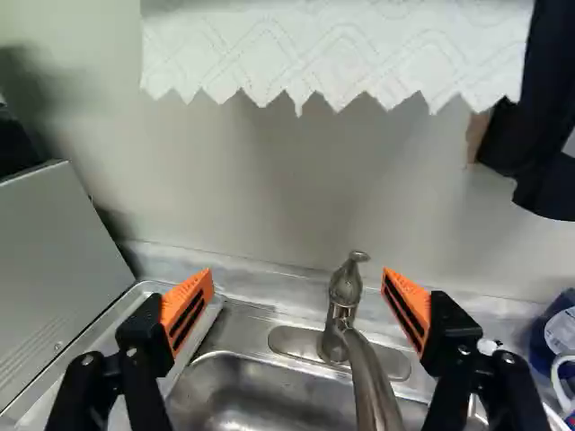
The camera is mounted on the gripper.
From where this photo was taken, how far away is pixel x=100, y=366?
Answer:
9.9 centimeters.
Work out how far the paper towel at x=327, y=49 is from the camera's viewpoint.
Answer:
10.5 centimeters.
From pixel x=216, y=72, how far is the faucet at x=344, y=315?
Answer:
31.7 centimeters.
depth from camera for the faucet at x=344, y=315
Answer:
31.5 centimeters.
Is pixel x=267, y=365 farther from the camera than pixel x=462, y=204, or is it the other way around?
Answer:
Pixel x=267, y=365.
